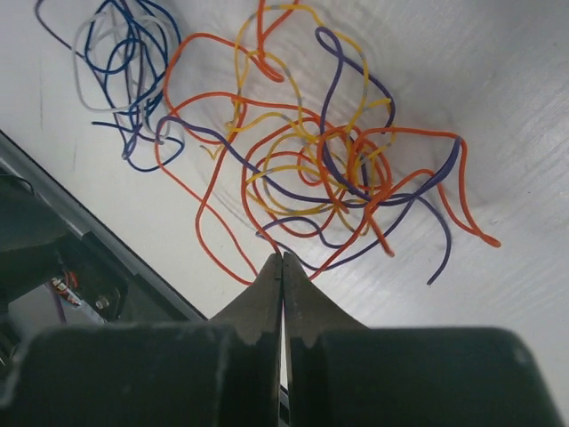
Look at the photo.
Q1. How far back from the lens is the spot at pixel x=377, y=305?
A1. It's roughly 19.7 centimeters from the lens.

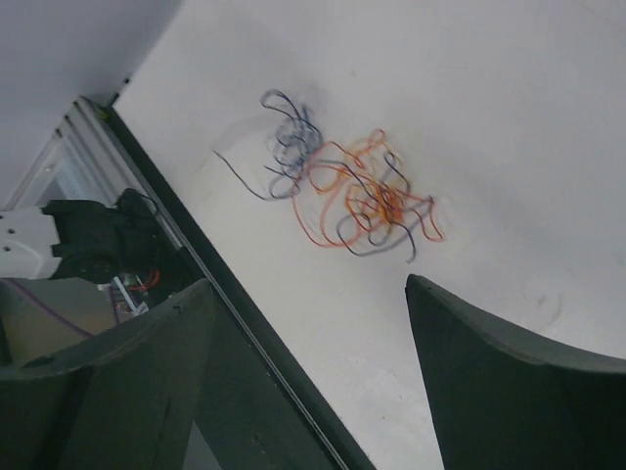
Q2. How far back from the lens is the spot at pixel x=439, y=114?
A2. It's roughly 38.5 centimeters from the lens.

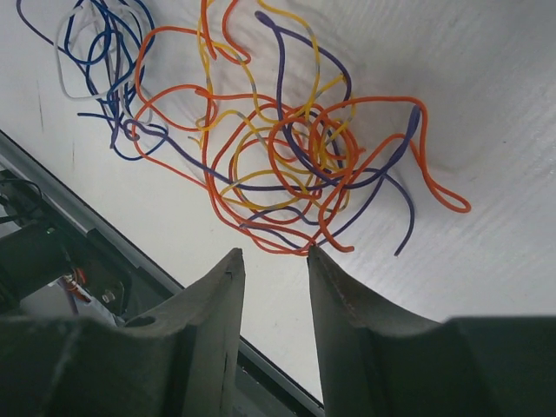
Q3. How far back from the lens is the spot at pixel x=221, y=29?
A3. It's roughly 16.5 centimeters from the lens.

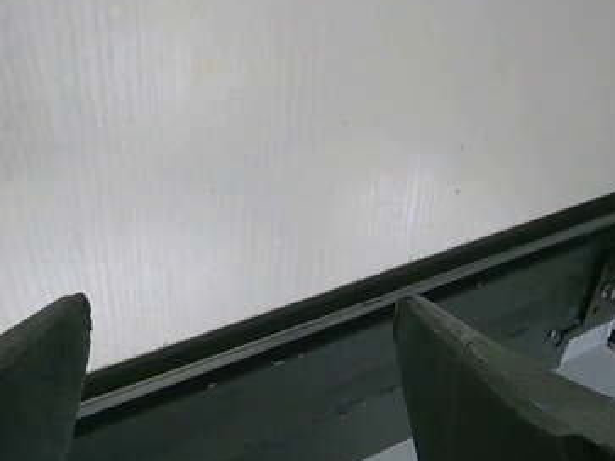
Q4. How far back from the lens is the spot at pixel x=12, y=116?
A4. It's roughly 22.1 centimeters from the lens.

